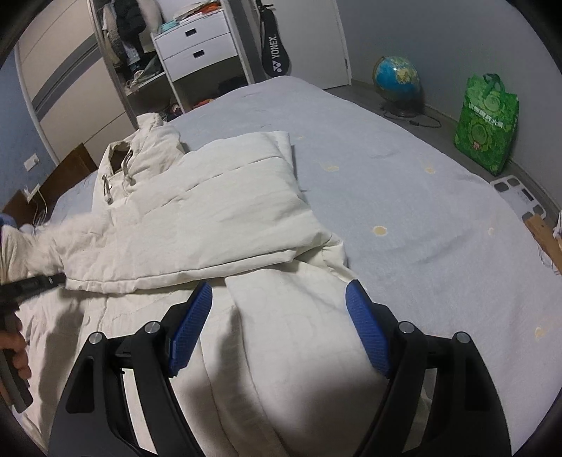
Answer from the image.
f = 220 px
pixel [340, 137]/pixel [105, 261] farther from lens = pixel [340, 137]
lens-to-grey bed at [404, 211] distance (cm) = 18.4
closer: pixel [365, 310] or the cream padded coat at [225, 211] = pixel [365, 310]
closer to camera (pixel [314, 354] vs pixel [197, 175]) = pixel [314, 354]
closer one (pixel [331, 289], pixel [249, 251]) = pixel [331, 289]
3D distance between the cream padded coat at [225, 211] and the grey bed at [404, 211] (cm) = 16.5
